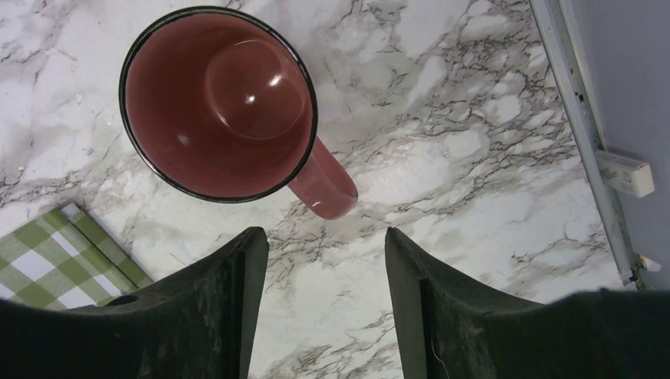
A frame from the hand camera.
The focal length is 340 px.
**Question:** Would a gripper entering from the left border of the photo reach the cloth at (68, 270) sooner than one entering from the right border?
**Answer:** yes

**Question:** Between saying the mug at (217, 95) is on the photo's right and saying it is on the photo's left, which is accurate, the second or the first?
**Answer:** the second

